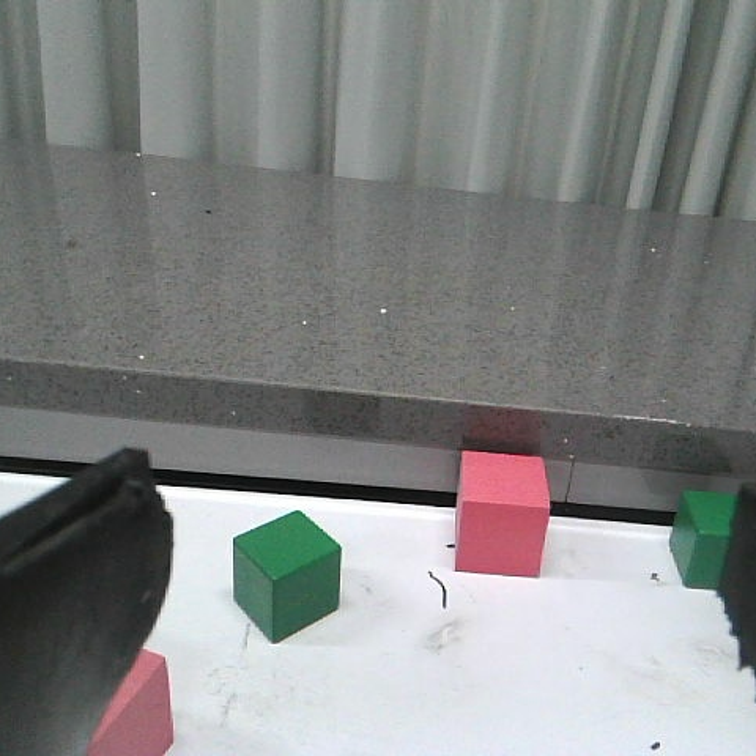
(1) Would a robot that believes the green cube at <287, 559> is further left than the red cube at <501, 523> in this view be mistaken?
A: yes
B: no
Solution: B
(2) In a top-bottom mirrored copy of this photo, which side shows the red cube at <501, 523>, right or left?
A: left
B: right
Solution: B
